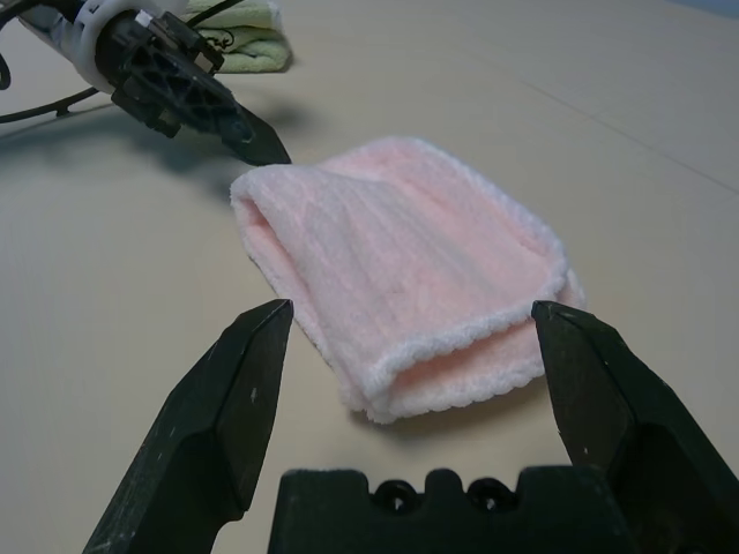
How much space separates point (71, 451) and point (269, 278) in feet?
0.42

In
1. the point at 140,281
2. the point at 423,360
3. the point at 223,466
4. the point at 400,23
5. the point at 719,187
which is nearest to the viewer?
the point at 223,466

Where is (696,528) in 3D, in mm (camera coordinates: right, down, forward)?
(50, 37, 68)

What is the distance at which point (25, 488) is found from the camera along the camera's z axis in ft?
0.61

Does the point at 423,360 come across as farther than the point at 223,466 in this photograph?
Yes

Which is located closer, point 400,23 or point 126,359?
point 126,359

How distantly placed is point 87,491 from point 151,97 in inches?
9.33

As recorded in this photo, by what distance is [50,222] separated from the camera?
298mm

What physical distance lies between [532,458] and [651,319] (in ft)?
0.40

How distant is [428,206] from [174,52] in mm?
194

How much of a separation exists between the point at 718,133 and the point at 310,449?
0.52m

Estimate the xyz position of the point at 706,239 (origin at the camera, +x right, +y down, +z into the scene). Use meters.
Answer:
(0.248, -0.027, 0.326)

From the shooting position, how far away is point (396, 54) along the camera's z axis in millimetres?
553

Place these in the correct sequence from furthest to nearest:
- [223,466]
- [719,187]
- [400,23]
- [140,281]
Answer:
1. [400,23]
2. [719,187]
3. [140,281]
4. [223,466]

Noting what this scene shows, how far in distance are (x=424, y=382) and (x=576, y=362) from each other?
0.354ft

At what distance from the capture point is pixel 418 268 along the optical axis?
0.23 m

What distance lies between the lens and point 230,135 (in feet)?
1.02

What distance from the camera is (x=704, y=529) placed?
6.6cm

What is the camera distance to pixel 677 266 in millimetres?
300

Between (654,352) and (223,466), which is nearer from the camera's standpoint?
(223,466)

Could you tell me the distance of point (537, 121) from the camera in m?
0.45

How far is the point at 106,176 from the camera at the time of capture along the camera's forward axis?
1.110ft

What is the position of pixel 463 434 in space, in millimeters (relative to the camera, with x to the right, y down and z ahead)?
(47, 74, 213)
